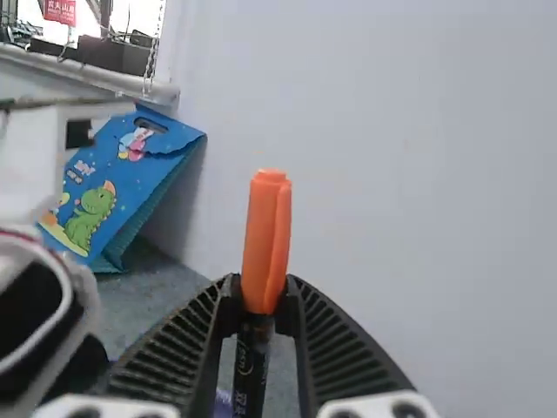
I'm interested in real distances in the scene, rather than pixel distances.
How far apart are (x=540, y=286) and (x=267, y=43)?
0.43 metres

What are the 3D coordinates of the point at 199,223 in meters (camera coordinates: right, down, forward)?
(-0.139, 0.022, 0.626)

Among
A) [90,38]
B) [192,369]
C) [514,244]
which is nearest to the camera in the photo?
[192,369]

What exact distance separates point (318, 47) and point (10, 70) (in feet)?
2.68

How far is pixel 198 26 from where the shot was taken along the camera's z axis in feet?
1.93

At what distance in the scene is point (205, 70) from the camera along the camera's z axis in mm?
588

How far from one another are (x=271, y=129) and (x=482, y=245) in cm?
29.8

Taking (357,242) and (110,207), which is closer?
(357,242)

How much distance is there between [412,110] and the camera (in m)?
0.44

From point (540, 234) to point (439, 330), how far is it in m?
0.15

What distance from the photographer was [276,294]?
0.12m

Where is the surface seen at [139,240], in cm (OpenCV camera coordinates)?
(-25.3, 5.4, 67.7)

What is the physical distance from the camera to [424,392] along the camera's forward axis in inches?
18.24

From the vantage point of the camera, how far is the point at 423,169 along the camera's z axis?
43.9 cm

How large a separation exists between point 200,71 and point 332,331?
569 mm

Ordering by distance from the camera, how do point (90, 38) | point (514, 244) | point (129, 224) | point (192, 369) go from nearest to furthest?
point (192, 369) < point (514, 244) < point (129, 224) < point (90, 38)

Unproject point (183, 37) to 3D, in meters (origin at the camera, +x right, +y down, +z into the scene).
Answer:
(-0.159, -0.265, 0.605)

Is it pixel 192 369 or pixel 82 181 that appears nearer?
pixel 192 369

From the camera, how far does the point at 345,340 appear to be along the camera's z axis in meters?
0.09

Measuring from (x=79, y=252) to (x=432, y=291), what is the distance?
1.505 feet

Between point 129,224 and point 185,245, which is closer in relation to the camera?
point 129,224

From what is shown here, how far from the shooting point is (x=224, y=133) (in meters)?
0.58

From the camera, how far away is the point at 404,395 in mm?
74
